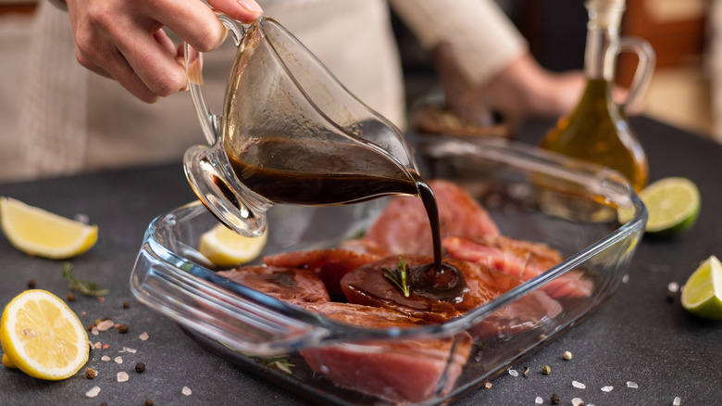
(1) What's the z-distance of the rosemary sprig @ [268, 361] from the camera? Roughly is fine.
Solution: 67 centimetres.
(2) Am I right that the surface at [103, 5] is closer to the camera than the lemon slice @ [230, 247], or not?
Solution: Yes.
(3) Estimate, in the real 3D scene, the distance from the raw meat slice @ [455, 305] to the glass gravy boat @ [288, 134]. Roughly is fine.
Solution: 16 centimetres.
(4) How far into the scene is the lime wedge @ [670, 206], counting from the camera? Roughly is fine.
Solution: 92 centimetres.
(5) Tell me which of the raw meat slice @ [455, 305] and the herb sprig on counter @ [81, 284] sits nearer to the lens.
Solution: The raw meat slice.
